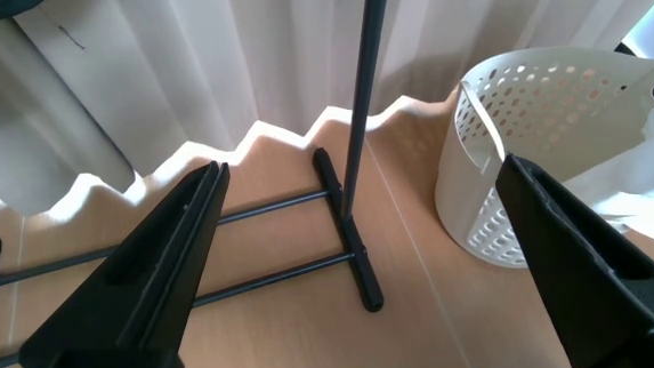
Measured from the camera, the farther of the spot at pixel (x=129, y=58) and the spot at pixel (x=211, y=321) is the spot at pixel (x=211, y=321).
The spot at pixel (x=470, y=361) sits 71 cm from the camera.
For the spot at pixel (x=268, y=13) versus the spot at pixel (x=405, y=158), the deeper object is the spot at pixel (x=405, y=158).
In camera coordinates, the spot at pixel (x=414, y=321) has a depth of 75 cm.
